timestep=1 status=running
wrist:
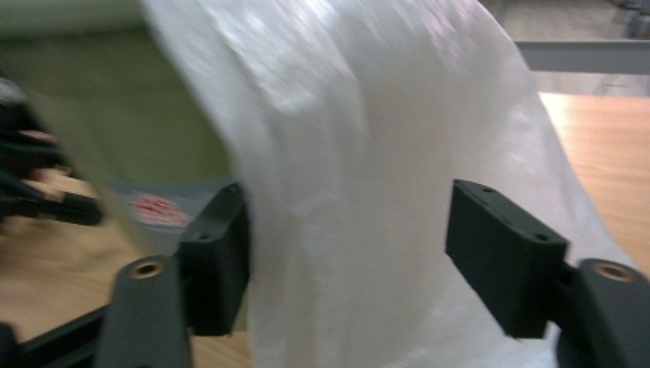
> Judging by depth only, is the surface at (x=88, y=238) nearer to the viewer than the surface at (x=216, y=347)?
No
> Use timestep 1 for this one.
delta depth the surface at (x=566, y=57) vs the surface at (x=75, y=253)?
1.273 m
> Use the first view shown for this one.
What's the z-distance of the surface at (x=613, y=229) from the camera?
0.260 m
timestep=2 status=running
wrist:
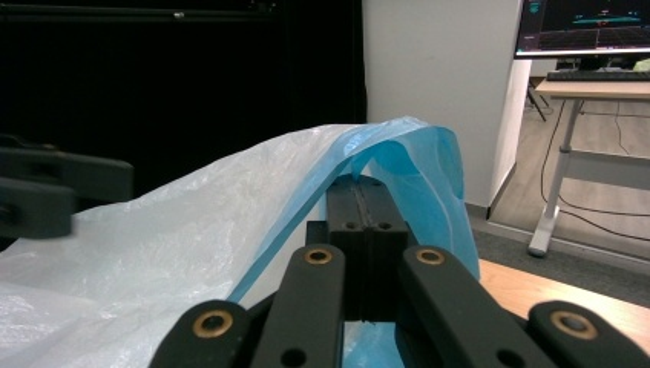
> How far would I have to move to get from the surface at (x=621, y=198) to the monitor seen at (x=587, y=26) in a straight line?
1.080 m
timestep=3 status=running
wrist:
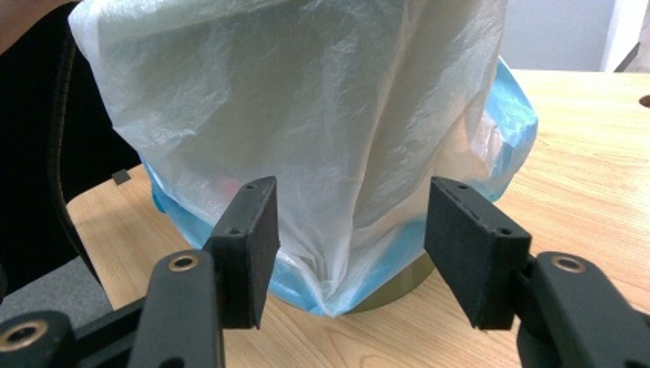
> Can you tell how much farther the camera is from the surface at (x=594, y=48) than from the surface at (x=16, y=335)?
1.387 m
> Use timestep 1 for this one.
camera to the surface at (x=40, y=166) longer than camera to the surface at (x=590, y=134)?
No
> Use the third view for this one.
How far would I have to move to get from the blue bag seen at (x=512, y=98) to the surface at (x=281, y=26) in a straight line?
0.130 m
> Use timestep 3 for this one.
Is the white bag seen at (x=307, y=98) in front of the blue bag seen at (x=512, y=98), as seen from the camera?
Yes
